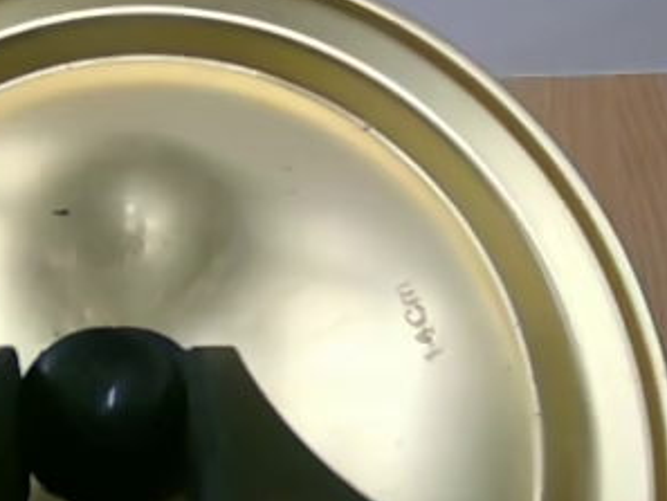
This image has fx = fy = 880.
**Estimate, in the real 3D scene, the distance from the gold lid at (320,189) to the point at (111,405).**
Around 58 millimeters, point to point.

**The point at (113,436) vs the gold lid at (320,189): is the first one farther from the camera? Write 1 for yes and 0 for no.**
0

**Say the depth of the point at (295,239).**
152 millimeters.

